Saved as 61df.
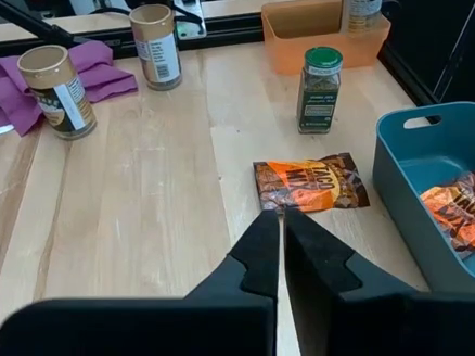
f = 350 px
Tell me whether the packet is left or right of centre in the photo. right
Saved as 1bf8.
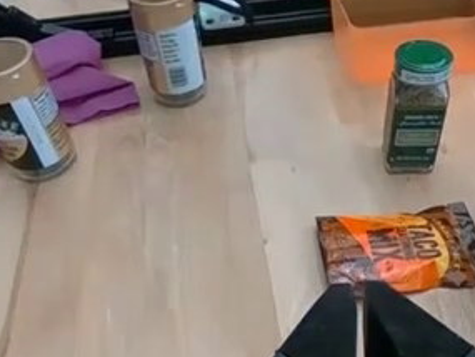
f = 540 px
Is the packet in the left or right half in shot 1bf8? right
